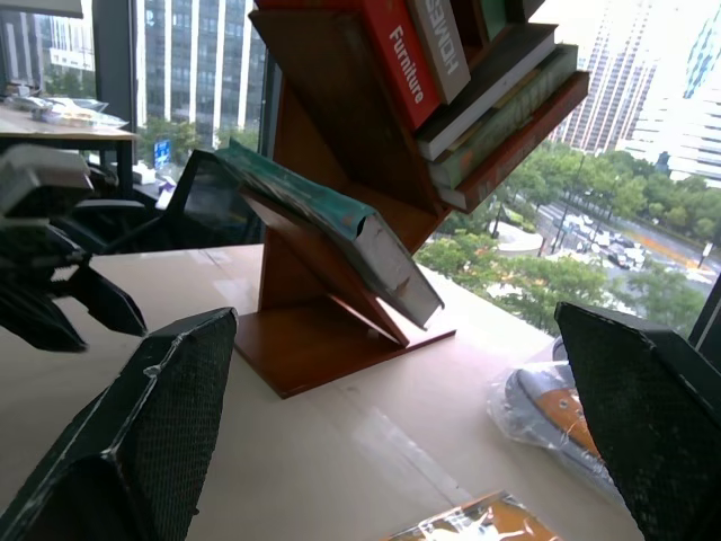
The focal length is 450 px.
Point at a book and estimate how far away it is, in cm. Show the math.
Location: (524, 45)
Edge pixels: (418, 144), (547, 25)
Span in the image = √((547 − 418)² + (144 − 25)²) = 176 px
Physical span ≈ 16.7 cm
Distance from the camera = focal length × physical span / span in the image = 450 × 16.7 / 176 = 42.7 cm
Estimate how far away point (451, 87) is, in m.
0.40
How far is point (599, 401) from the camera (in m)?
0.08
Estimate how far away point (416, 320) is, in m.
0.48
